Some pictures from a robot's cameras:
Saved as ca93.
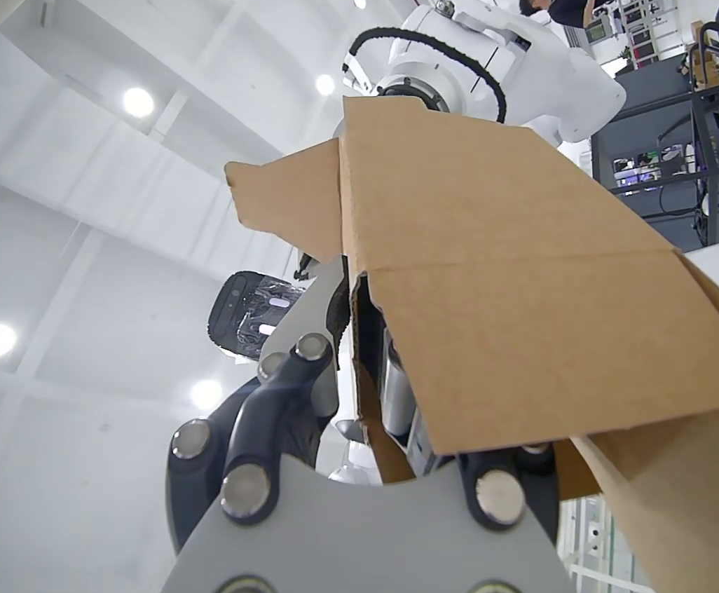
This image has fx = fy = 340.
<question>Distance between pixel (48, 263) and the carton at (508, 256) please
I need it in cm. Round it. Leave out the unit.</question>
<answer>510</answer>
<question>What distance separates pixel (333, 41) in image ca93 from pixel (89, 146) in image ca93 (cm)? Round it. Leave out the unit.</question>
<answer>385</answer>
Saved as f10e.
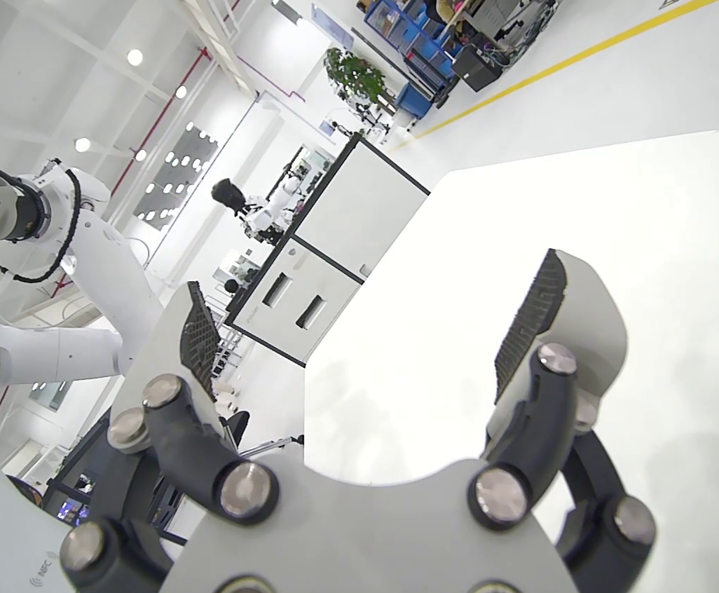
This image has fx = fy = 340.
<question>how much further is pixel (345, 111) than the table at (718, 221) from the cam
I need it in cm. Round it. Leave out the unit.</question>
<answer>486</answer>
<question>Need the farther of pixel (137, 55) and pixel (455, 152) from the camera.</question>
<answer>pixel (137, 55)</answer>
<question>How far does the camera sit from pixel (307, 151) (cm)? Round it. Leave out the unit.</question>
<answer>521</answer>
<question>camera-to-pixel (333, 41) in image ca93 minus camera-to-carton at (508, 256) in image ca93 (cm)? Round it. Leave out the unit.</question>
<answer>498</answer>
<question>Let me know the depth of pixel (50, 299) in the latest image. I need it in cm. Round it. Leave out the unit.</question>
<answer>520</answer>
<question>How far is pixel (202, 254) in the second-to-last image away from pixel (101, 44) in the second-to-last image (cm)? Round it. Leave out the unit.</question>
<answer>265</answer>
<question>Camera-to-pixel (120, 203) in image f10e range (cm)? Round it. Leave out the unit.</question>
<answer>519</answer>
